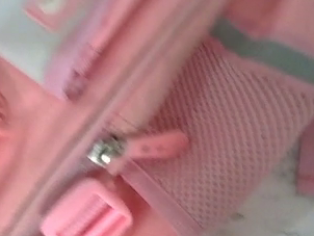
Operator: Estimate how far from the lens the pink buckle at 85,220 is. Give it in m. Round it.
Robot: 0.17 m
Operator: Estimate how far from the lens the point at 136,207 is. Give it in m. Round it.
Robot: 0.18 m
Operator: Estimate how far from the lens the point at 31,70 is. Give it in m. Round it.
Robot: 0.18 m
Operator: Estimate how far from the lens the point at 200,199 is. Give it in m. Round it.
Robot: 0.17 m
